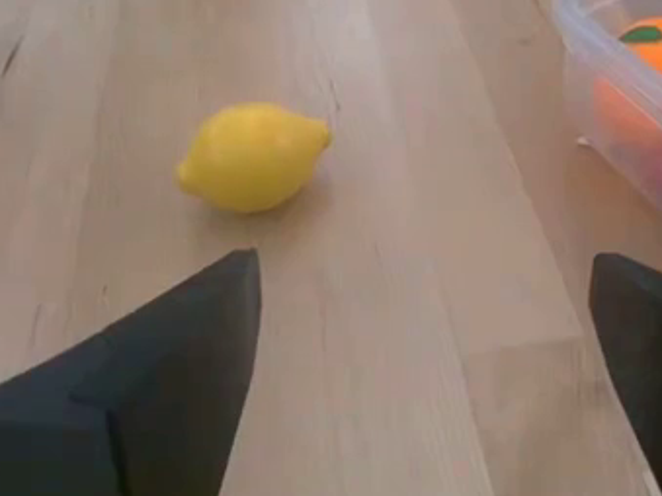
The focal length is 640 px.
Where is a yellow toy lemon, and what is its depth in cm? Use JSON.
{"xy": [247, 166], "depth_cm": 24.3}
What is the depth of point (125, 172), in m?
0.283
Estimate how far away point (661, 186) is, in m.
0.255
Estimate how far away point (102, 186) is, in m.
0.279
